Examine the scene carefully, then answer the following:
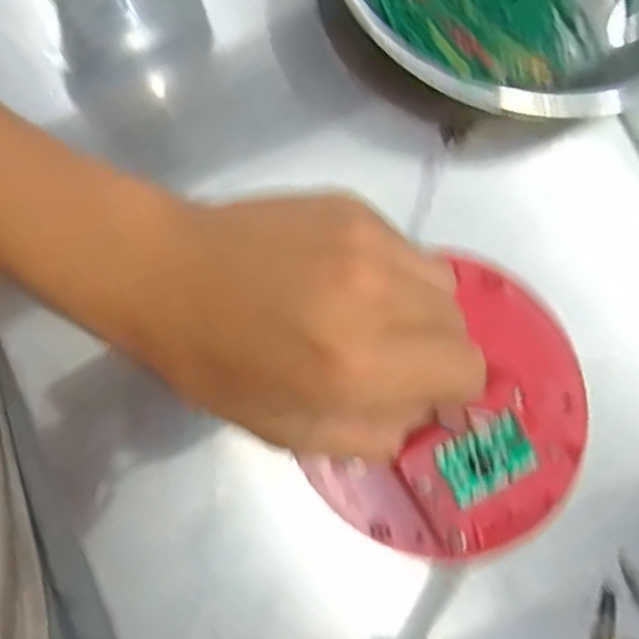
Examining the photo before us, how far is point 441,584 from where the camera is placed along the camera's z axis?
356 mm

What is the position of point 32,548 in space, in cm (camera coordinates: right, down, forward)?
(-16.2, 12.5, 35.7)

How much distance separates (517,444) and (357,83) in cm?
20.8

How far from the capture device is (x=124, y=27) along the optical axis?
0.950 ft

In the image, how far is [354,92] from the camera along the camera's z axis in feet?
1.184

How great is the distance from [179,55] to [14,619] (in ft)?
1.049

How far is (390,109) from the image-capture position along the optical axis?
1.210 ft

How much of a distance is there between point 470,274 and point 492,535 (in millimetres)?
102

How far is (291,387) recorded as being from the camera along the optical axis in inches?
7.77

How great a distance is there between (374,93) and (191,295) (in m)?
0.211

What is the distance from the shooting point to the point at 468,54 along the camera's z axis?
291mm

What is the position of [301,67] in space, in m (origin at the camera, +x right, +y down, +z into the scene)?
(-0.010, -0.145, 0.348)

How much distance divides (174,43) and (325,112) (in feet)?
0.323

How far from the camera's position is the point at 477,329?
28.4 centimetres

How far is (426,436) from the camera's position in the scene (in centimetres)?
26.5

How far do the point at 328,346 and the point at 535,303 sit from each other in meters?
0.135

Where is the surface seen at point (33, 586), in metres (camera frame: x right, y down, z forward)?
(-0.158, 0.143, 0.353)

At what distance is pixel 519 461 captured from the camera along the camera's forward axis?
270 millimetres
